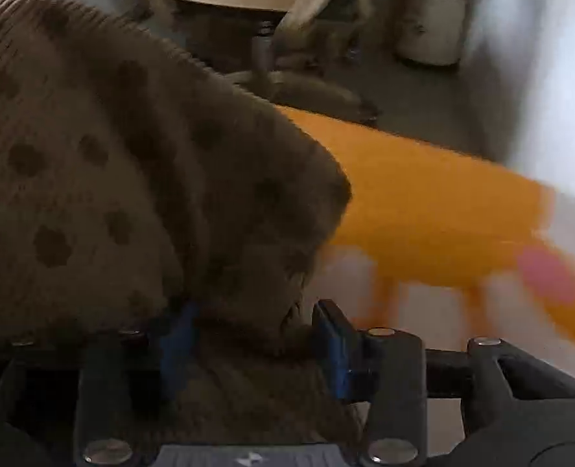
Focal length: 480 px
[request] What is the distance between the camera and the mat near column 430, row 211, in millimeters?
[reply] ~221 millimetres
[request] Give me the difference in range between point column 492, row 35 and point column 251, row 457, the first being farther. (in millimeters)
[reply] ~1162 millimetres
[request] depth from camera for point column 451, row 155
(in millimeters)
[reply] ~252 millimetres
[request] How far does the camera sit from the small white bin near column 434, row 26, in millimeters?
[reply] ~1480 millimetres
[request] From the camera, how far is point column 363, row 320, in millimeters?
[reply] ~176 millimetres
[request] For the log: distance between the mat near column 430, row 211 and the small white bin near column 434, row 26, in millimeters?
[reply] ~1495 millimetres
